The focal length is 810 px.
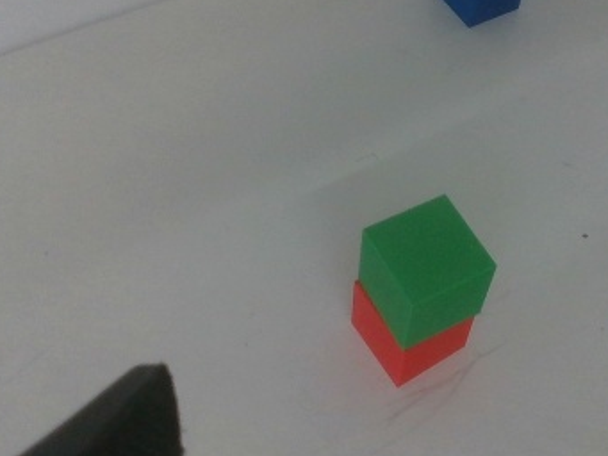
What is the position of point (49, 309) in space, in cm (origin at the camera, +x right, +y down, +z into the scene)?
(-15.6, 5.0, 52.5)

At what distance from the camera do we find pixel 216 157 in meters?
0.60

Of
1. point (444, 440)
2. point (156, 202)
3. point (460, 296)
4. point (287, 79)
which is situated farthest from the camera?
point (287, 79)

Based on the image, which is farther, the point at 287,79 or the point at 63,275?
the point at 287,79

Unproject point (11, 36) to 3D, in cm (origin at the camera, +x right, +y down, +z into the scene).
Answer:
(-20.8, -13.8, 61.1)

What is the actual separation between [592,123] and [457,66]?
0.394 ft

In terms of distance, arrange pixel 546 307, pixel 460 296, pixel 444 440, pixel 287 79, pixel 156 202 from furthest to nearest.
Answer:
1. pixel 287 79
2. pixel 156 202
3. pixel 546 307
4. pixel 444 440
5. pixel 460 296

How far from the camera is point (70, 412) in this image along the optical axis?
483 mm

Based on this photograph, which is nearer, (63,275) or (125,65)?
(63,275)

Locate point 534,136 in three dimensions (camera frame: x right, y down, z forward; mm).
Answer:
(174, -70, 598)

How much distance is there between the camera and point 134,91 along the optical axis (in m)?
0.64

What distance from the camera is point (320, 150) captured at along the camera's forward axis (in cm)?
60.5

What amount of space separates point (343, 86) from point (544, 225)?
20.1cm

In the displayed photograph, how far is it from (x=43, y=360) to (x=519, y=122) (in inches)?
14.62

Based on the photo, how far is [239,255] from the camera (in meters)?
0.55

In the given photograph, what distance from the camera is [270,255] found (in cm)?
54.8

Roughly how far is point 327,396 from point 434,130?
23.4 centimetres

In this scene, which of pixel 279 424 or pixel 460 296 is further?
pixel 279 424

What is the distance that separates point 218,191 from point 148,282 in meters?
0.09

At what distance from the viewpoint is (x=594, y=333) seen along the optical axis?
0.49 meters

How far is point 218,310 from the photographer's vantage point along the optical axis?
1.704 feet

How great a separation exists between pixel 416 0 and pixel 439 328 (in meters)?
0.38

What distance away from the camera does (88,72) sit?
647mm
